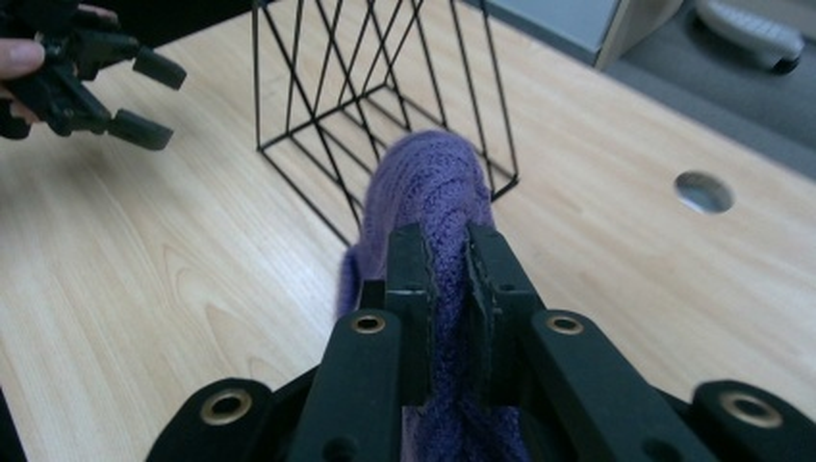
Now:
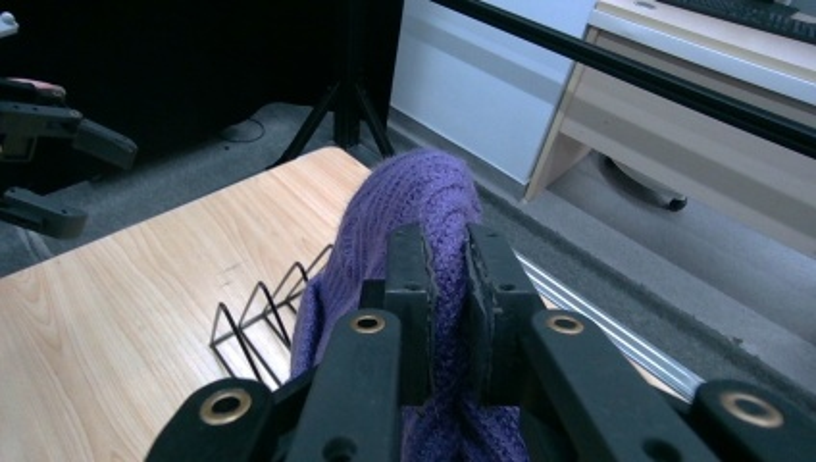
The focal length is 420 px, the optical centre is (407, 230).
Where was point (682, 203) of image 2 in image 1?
[792, 63]
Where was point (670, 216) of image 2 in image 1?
[775, 81]
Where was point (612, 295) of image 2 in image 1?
hidden
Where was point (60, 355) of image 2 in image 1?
[102, 160]
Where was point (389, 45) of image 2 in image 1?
out of view
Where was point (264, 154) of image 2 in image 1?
hidden
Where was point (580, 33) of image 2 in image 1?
out of view
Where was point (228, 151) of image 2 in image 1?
hidden
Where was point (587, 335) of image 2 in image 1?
on the gripper
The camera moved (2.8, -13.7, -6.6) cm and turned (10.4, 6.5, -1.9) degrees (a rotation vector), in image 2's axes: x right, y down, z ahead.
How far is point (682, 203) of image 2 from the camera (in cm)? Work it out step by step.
Match in image 1: (792, 63)
Lens distortion: small
With the camera's turn undone = (792, 63) rotated by (-10.4, -6.5, 1.9) degrees = (701, 167)
Disparity in y = 167 − 203 = -36 px
Pixels from centre = 167 − 230 = -63 px
Depth = (focal length × move down − pixels from centre × move ahead) ÷ disparity = (420 × (-13.7) − (-63) × (-6.6)) ÷ (-36) = (-5754 − 415.8) ÷ (-36) = -6169.8 ÷ (-36) = 171.4 cm
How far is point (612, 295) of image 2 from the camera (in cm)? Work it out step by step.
Match in image 1: hidden, so can't triangulate
Depth by eye ≈ 135.1 cm
